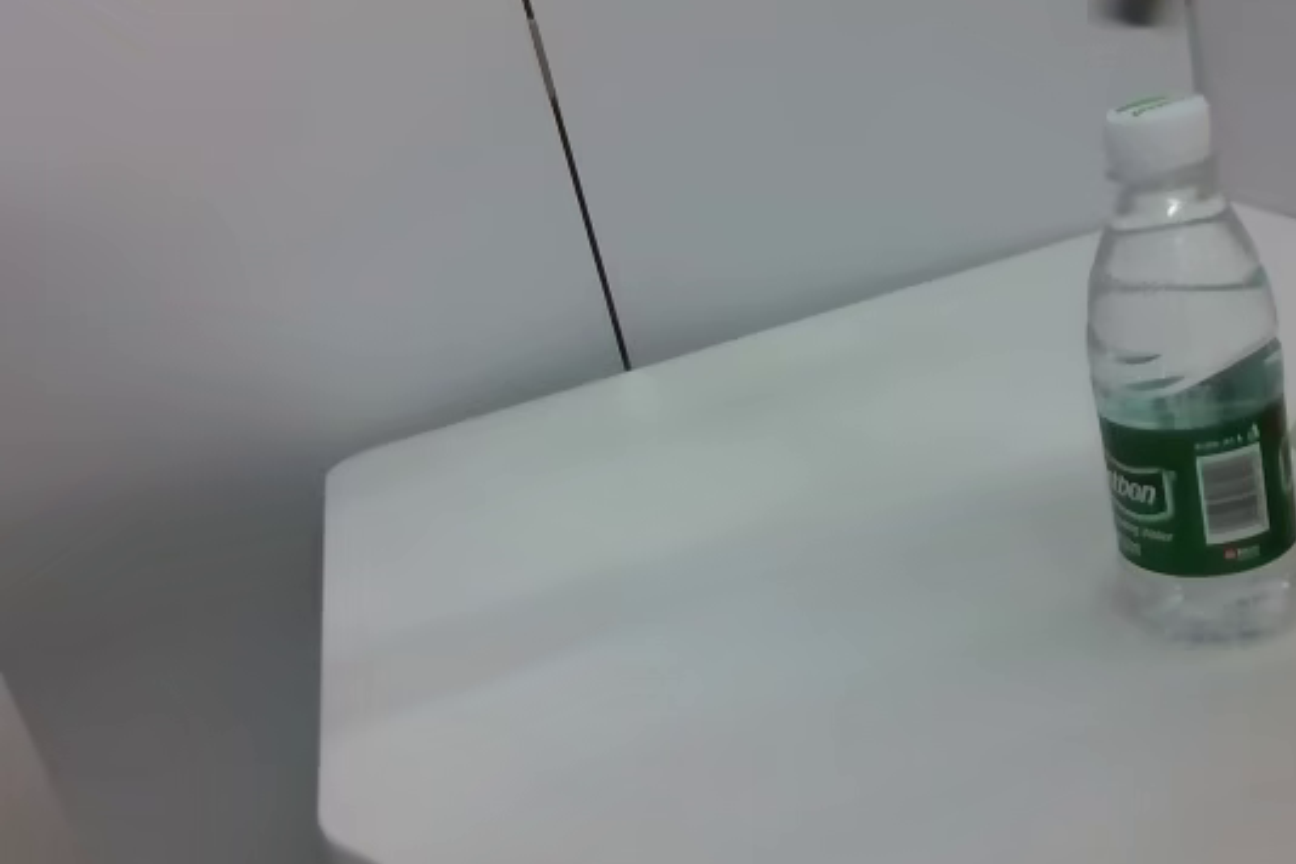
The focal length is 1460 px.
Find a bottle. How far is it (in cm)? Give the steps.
Position in the image: (1183, 319)
Edges: (1150, 101), (1224, 639)
Span in pixels = sqrt((1224 - 1150)^2 + (639 - 101)^2) = 543 px
Physical span ≈ 17.7 cm
Depth = focal length * physical span / span in pixels = 1460 * 17.7 / 543 = 47.6 cm
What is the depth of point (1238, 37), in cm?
89.5
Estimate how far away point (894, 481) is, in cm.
66.9
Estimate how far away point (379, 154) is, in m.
0.843
